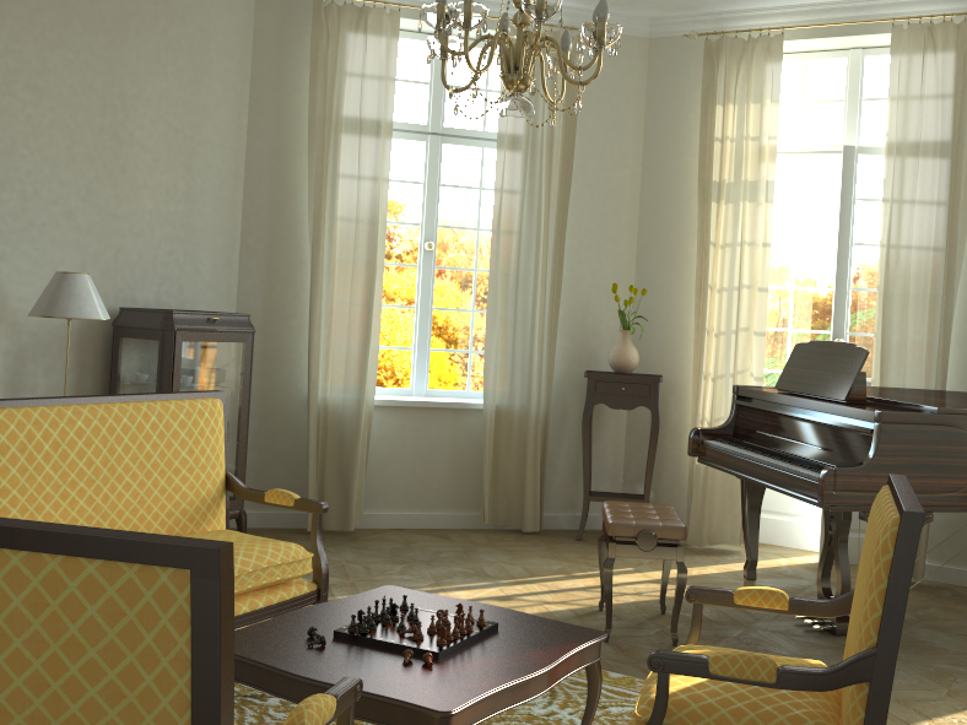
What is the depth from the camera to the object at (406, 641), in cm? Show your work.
Opposite edges: (333, 636), (496, 633)
Actual size across the view ≈ 49.5 cm
Apparent size = √((496 − 333)² + (636 − 633)²) = 163 px
Focal length ≈ 1090 px
Depth = focal length × actual size ÷ apparent size = 1090 × 49.5 ÷ 163 = 331.0 cm
